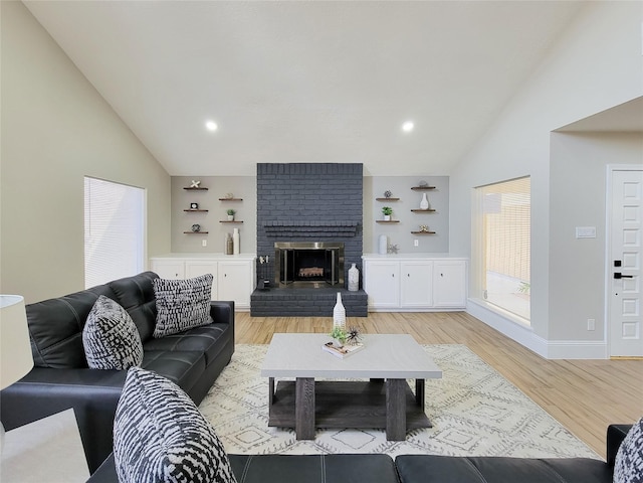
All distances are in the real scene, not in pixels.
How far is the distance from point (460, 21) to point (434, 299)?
12.3ft

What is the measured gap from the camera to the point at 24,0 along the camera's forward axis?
295cm

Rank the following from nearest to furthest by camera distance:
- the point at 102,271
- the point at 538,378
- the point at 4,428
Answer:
the point at 4,428 → the point at 538,378 → the point at 102,271

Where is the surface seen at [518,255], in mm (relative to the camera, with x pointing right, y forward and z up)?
(2648, 4457, -182)

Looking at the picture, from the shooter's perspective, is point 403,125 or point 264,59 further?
point 403,125

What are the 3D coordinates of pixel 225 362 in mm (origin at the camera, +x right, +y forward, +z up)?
(-888, 3074, -1120)

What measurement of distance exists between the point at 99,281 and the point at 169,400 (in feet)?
13.3

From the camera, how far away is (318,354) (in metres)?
2.34

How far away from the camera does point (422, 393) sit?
7.70 ft

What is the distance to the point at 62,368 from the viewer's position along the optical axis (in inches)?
73.0

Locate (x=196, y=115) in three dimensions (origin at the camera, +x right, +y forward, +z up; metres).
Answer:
(-1.65, 4.38, 1.66)

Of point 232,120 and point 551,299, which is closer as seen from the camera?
point 551,299

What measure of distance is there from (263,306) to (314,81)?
3.22 m

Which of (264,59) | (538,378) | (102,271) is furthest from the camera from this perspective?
(102,271)

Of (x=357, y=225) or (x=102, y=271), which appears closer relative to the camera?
(x=102, y=271)

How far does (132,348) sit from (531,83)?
4.53 metres

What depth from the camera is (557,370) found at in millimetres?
3193

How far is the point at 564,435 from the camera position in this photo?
2186 mm

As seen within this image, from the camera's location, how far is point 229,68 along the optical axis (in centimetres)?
368

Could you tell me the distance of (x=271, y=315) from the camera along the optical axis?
511cm

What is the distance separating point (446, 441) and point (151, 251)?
4826 millimetres

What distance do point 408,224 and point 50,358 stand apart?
5.19m

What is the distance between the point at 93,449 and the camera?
1.65m
